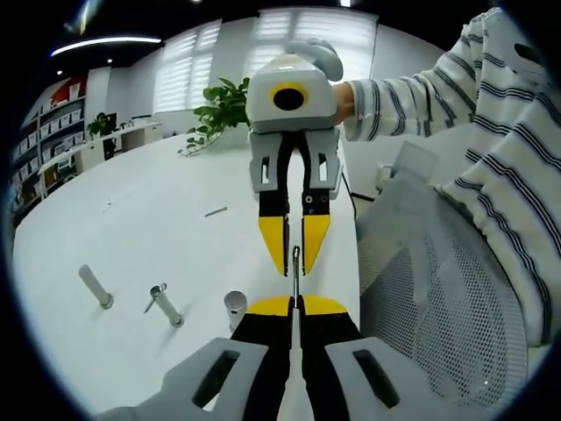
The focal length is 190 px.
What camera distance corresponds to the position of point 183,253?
9.72 inches

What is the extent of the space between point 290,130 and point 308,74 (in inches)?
2.35

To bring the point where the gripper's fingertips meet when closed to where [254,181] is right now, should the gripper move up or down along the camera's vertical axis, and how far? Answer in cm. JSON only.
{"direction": "up", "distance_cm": 8.7}

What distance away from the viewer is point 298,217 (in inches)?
15.29

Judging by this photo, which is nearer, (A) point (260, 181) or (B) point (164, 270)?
(A) point (260, 181)

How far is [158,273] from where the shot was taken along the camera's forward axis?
0.202m

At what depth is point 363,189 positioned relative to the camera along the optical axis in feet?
7.857

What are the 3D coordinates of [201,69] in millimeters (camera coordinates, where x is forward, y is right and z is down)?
(2154, -1577, -2469)

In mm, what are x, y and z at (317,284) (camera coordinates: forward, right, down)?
(245, 34, 98)

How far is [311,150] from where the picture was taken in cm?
15.5

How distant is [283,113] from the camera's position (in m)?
0.133

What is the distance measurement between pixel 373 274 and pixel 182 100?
12.420ft

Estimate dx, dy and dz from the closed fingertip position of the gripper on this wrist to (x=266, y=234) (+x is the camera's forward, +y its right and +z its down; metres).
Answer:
(0.028, -0.025, -0.043)

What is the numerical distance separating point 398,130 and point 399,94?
5.5 centimetres

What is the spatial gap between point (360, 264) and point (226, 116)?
785 mm

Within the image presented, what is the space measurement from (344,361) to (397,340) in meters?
0.183

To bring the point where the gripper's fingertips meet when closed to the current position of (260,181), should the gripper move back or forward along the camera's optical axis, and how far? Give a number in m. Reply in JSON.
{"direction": "forward", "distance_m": 0.038}

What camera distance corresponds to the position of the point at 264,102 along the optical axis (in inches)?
4.71

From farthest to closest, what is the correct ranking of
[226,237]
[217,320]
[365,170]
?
[365,170] → [226,237] → [217,320]

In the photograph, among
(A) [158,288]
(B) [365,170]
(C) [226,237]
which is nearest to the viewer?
(A) [158,288]

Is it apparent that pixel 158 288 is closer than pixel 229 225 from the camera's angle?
Yes

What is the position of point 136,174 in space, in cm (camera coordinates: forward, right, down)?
(45.7, -54.1, -13.8)

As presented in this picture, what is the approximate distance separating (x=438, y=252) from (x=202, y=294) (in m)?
0.313

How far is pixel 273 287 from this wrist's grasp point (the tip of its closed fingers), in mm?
126

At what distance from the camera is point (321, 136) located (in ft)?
0.515

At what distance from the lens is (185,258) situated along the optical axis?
0.240 metres
